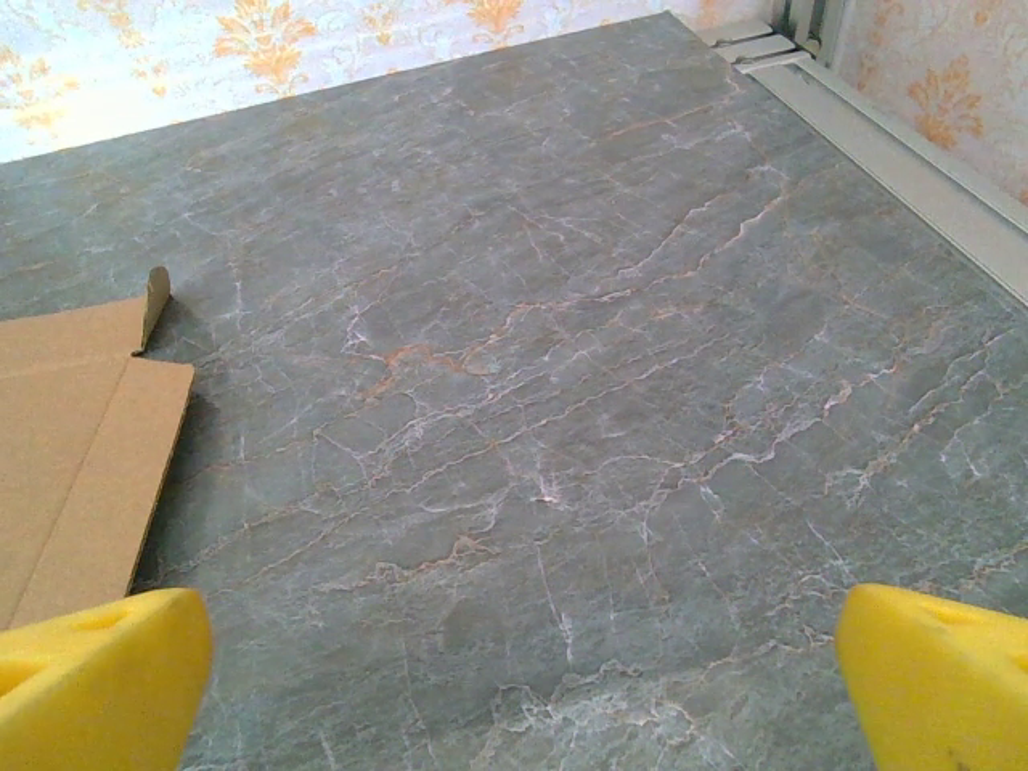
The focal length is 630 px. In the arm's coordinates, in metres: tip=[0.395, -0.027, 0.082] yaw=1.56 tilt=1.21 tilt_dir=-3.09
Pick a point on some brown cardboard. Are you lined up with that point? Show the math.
Brown cardboard: at (90, 413)
Where the gripper would land if lowered straight down: (566, 734)
Error right in the picture: about -0.170 m
Error up in the picture: about 0.109 m
Picture right, in the arm's axes = (cos(yaw), sin(yaw)) = (cos(1.56), sin(1.56)) = (0.011, 1.000)
Picture up, in the arm's axes = (-sin(yaw), cos(yaw)) = (-1.000, 0.011)
Move = error right * picture right + error up * picture up = -0.170 * (0.011, 1.000) + 0.109 * (-1.000, 0.011) = (-0.111, -0.169) m
Target = tip + move = (0.395, -0.027) + (-0.111, -0.169) = (0.284, -0.196) m
Length of the move = sqrt((-0.111)^2 + (-0.169)^2) = 0.202 m
Lined up (within 0.02 m)? 0.202 >= 0.02, so no
